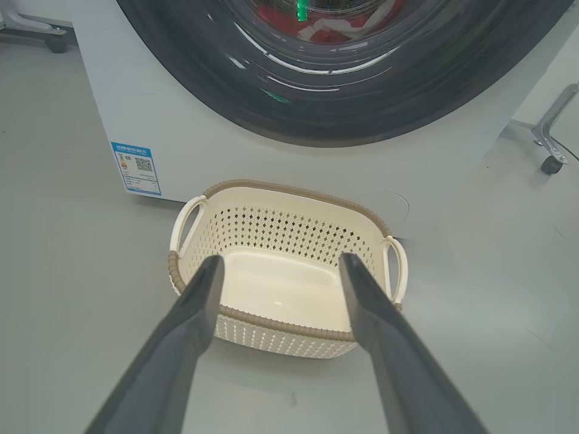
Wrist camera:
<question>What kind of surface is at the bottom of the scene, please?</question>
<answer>A smooth grey floor.</answer>
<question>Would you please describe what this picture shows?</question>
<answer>Two dark gripper fingers reach over an empty cream basket with a brown rim, which sits on a grey floor in front of a white front-loading machine with a round dark door.</answer>
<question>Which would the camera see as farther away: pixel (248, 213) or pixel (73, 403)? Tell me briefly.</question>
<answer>Looks like pixel (248, 213).</answer>
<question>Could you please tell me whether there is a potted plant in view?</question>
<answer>No, there isn't.</answer>
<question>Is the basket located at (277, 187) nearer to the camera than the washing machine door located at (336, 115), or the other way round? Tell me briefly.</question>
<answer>The washing machine door, by the look of it.</answer>
